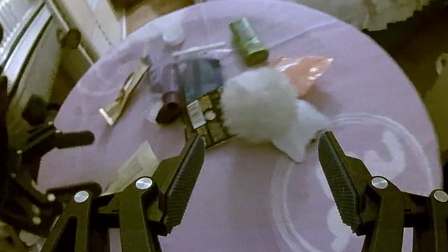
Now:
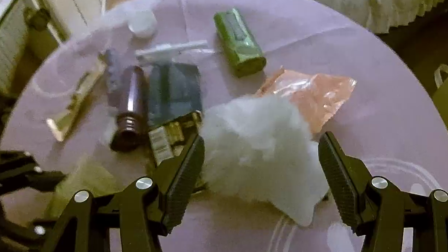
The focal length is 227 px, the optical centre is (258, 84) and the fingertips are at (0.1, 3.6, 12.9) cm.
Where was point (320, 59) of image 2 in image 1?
[311, 48]
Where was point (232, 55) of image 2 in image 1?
[243, 51]
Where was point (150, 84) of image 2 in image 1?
[185, 75]
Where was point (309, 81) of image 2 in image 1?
[298, 61]
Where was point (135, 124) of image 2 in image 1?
[177, 98]
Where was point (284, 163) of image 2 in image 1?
[280, 118]
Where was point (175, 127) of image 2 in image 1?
[206, 99]
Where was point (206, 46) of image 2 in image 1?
[224, 47]
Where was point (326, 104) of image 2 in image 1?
[310, 76]
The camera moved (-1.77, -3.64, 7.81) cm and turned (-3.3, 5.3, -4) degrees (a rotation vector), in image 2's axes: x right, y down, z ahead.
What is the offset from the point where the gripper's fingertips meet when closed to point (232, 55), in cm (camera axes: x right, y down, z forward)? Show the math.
In image 1: (243, 51)
Lens distortion: small
With the camera's turn undone = (243, 51) rotated by (3.3, -5.3, 4) degrees = (224, 35)
Disparity in y = 35 - 55 = -20 px
Pixels from centre = 35 - 84 = -49 px
Depth = (focal length * move down - pixels from centre * move ahead) / disparity = (227 * (-3.64) - (-49) * 7.81) / (-20) = (-826.28 - (-382.69)) / (-20) = -443.59 / (-20) = 22.2 cm
Right of the camera = (x - centre x) * depth / focal length = (232 - 258) * 22.2 / 227 = -2.5 cm
Down from the camera = (y - centre y) * depth / focal length = (55 - 84) * 22.2 / 227 = -2.8 cm
Offset = (right, down, depth) - fingertips = (-2.5, -2.8, 22.2) - (0.1, 3.6, 12.9) = (-2.6, -6.4, 9.3) cm
Between the fingers? no
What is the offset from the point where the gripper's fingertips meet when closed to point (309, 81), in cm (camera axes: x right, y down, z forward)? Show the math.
In image 1: (298, 61)
Lens distortion: small
With the camera's turn undone = (298, 61) rotated by (3.3, -5.3, 4) degrees = (279, 50)
Disparity in y = 50 - 81 = -31 px
Pixels from centre = 50 - 84 = -34 px
Depth = (focal length * move down - pixels from centre * move ahead) / disparity = (227 * (-3.64) - (-34) * 7.81) / (-31) = (-826.28 - (-265.54)) / (-31) = -560.74 / (-31) = 18.1 cm
Right of the camera = (x - centre x) * depth / focal length = (309 - 258) * 18.1 / 227 = 4.1 cm
Down from the camera = (y - centre y) * depth / focal length = (81 - 84) * 18.1 / 227 = -0.2 cm
Offset = (right, down, depth) - fingertips = (4.1, -0.2, 18.1) - (0.1, 3.6, 12.9) = (4.0, -3.8, 5.2) cm
Between the fingers? no
